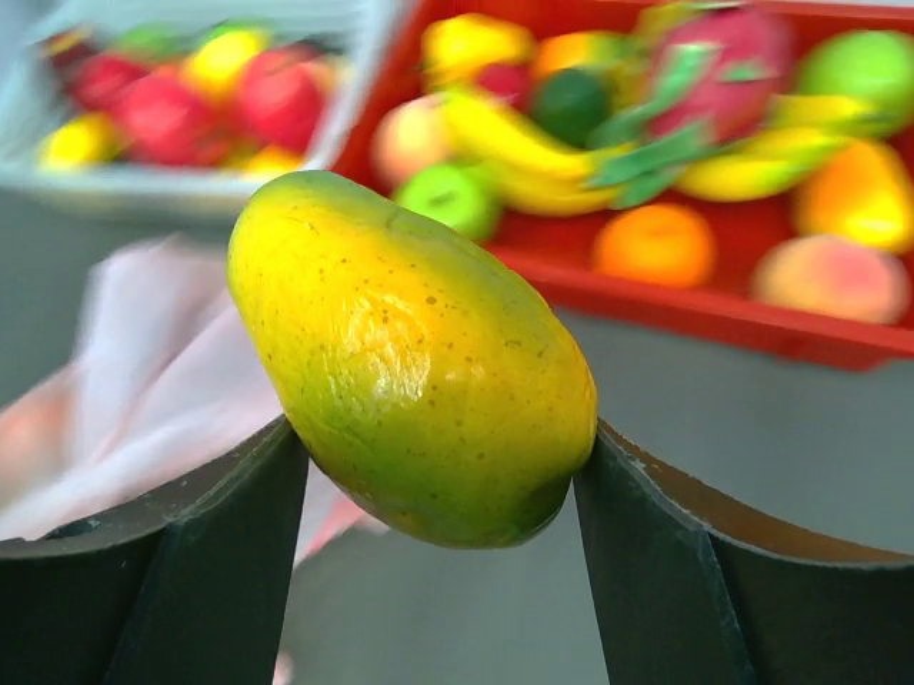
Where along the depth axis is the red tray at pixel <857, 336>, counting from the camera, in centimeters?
I'd estimate 32.0 cm.
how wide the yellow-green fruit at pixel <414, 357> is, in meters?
I'd put it at 0.058 m.
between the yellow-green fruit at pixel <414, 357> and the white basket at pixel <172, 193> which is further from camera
I'd go with the white basket.
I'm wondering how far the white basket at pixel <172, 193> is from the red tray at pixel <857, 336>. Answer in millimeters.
470 mm or so.
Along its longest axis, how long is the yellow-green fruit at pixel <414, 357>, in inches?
Around 3.5 in long.
